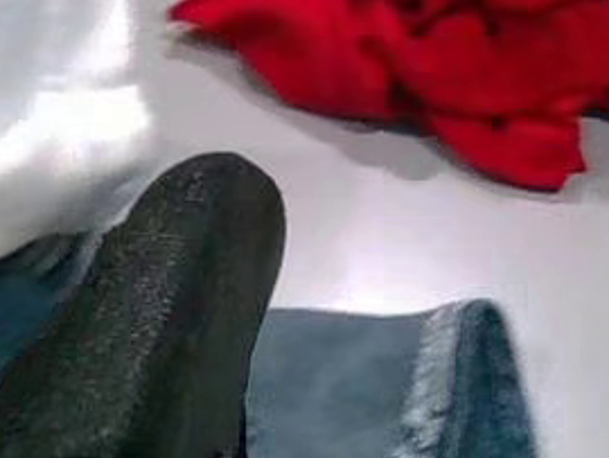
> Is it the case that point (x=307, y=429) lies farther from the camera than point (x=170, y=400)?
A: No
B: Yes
B
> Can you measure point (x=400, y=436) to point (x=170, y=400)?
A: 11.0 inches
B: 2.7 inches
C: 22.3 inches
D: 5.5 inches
D
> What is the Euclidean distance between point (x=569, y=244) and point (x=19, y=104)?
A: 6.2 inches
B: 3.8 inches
A
